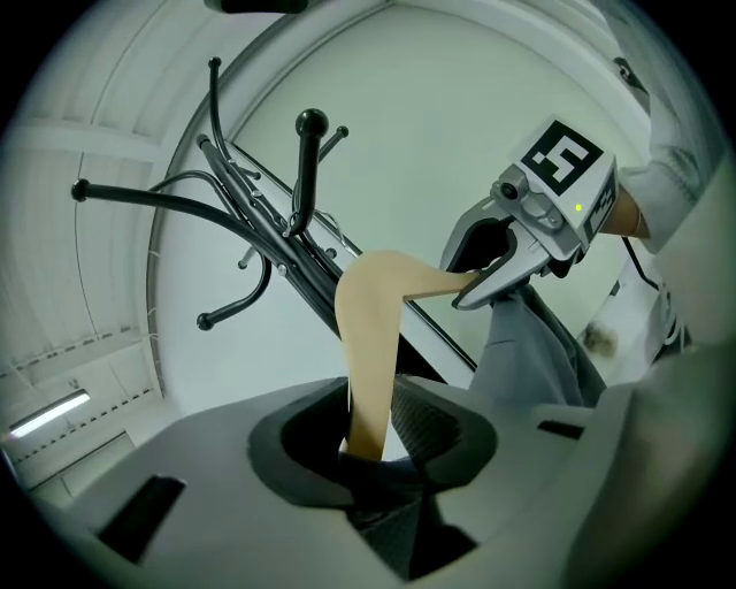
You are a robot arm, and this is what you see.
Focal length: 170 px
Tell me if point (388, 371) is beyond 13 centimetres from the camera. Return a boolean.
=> false
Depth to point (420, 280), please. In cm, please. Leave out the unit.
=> 13.4
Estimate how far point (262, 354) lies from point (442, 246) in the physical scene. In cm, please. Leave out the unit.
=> 79.3
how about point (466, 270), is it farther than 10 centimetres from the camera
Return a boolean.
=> true
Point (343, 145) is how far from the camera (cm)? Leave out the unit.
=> 55.8
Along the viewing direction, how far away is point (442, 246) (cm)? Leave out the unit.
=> 54.4
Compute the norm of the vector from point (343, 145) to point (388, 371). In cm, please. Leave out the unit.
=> 79.2
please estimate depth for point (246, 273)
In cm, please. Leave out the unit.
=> 56.9
